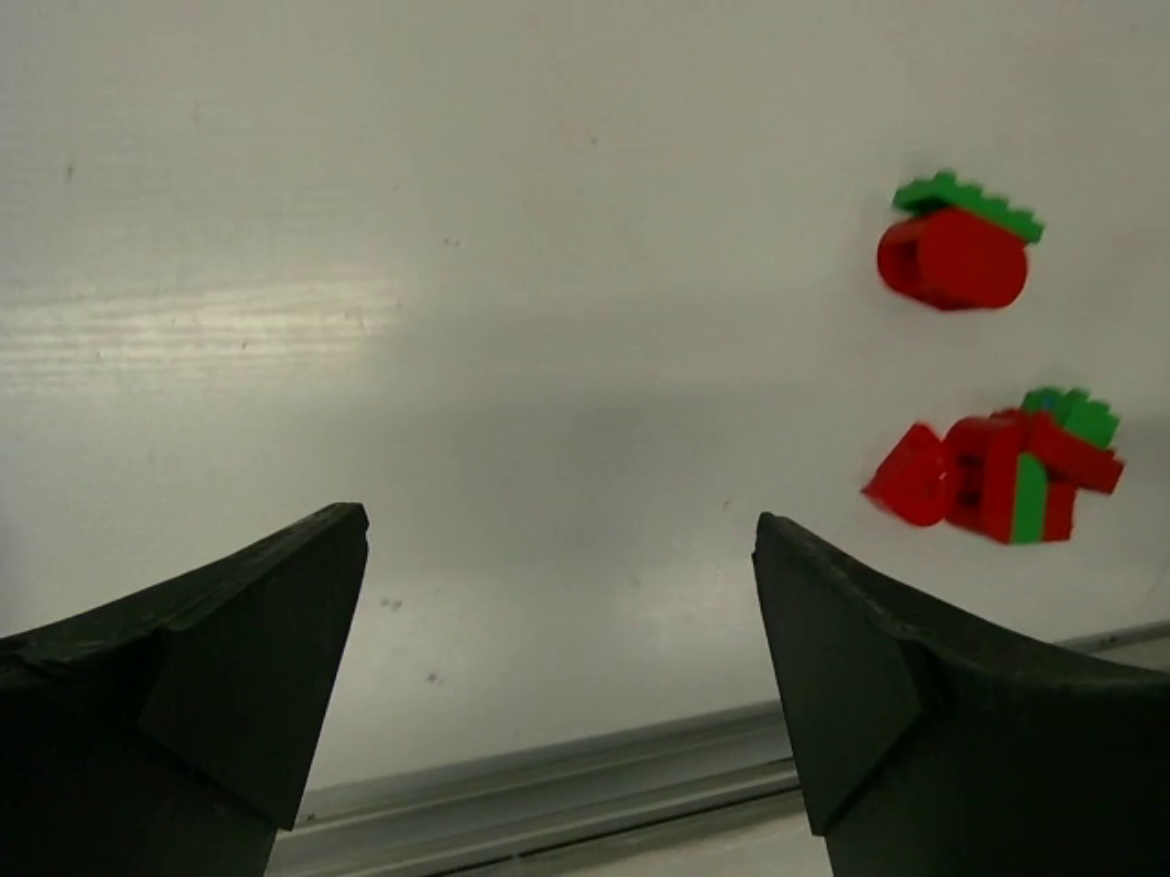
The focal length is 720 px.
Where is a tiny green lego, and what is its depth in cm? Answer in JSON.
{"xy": [927, 192], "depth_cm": 32.9}
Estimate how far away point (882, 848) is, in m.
0.085
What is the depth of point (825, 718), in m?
0.104
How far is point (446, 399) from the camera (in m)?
0.312
